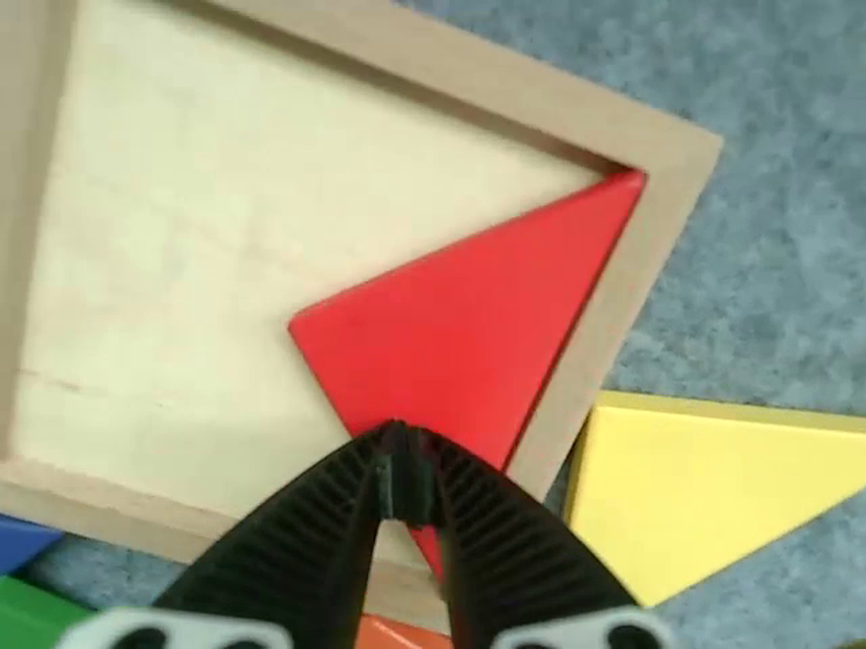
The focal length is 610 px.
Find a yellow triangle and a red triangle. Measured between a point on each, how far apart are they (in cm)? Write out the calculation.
Yellow triangle: pixel (704, 473), depth ≈ 12.5 cm
Red triangle: pixel (468, 330), depth ≈ 11.6 cm
Offset in the image plane ≈ 5.6 cm
Depth offset = 12.5 - 11.6 = 0.9 cm
Total distance = √(offset in the image plane² + depth offset²) = √(5.6² + 0.9²) = 5.7 cm
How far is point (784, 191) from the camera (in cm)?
11.3
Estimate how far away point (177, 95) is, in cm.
10.7
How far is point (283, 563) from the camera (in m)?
0.086
